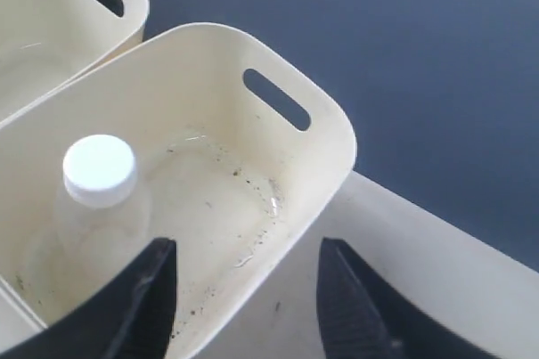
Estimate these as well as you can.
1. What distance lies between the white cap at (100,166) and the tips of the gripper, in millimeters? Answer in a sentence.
The gap between the jaw tips and the white cap at (100,166) is about 161 millimeters.
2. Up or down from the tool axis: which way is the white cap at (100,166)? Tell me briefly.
Go down.
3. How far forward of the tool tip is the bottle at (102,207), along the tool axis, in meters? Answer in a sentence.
The forward distance from the fingertips along the gripper's axis to the bottle at (102,207) is 0.132 meters.
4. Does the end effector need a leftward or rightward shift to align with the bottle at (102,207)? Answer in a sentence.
The side of the gripper that the bottle at (102,207) is on is the left.
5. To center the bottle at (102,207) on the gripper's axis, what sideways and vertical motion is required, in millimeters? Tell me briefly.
Move the gripper 86 millimeters left and 50 millimeters down.
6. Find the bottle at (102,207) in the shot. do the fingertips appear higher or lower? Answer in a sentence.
In the shot, the fingertips appear lower than the bottle at (102,207).
